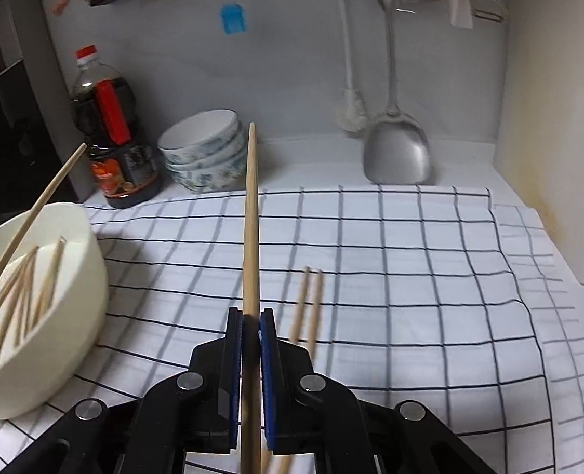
> Is the surface at (21, 103) more than 200 mm from where the picture was taken? True or false?
true
> Estimate the distance from the camera to the surface at (123, 336). No need to be exact.
about 260 mm
> The surface at (186, 353) — depth? No need to be exact.
about 246 mm
